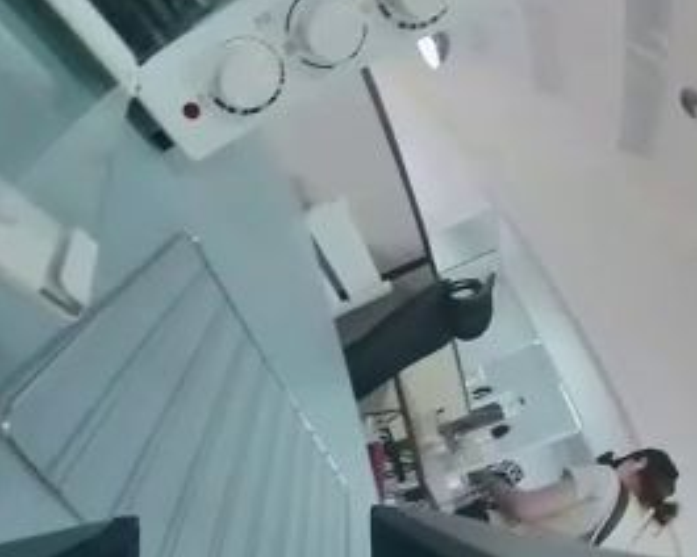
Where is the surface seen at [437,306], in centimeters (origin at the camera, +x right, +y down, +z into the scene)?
(26.1, 7.8, 117.6)

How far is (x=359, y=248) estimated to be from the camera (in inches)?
39.91

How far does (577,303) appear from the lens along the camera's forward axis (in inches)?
129.28

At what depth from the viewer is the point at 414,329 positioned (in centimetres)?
121.7

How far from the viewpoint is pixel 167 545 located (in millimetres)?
132

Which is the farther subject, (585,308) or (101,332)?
(585,308)

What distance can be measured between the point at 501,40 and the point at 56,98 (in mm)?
5420

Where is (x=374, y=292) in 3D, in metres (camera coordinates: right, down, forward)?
(0.075, 0.040, 1.135)

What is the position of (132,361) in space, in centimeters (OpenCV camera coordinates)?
(-9.9, 3.8, 16.3)

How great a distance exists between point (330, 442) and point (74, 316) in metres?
0.364

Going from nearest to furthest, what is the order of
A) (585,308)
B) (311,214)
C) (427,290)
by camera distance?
(311,214), (427,290), (585,308)

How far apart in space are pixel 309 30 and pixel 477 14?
0.393 feet

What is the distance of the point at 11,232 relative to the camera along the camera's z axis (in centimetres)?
6.7

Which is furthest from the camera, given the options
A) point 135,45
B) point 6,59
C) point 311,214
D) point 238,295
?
point 311,214

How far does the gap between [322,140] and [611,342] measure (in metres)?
3.167

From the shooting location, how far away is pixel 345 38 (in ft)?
0.789

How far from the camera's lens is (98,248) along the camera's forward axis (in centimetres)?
17.2

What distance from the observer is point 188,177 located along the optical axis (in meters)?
0.326

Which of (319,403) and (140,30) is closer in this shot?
(140,30)

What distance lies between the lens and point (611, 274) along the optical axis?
10.732ft

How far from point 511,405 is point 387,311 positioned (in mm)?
2497

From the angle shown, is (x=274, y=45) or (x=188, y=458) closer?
(x=188, y=458)

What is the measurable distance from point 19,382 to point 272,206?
1.738 feet
